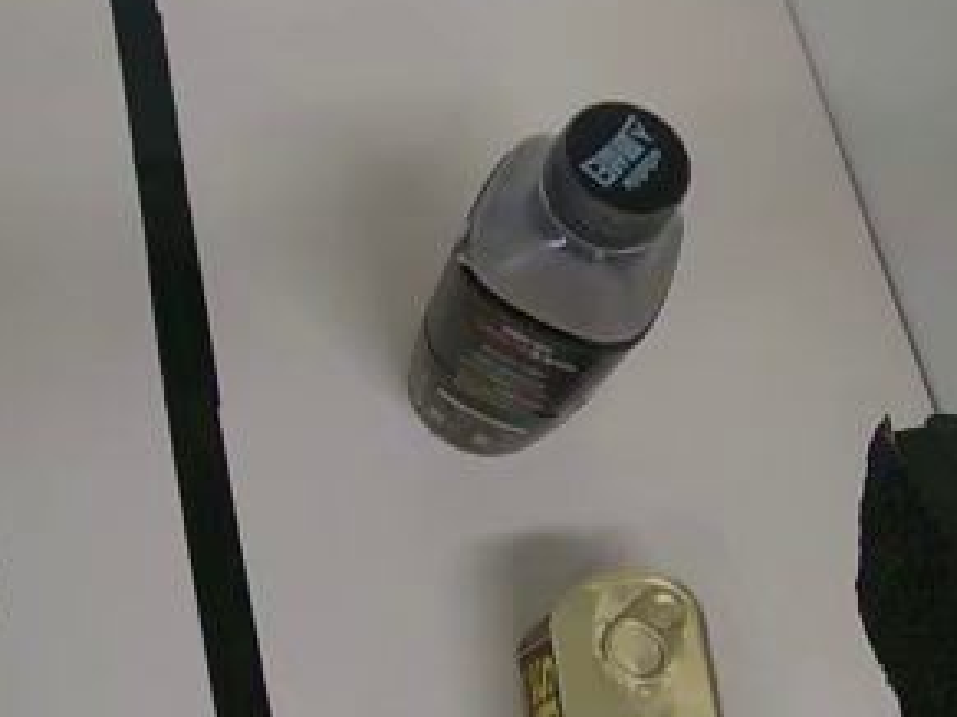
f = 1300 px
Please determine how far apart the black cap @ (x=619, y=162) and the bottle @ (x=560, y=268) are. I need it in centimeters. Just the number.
3.8
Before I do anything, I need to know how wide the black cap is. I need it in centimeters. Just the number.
3.7
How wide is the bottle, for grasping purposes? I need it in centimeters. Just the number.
6.3
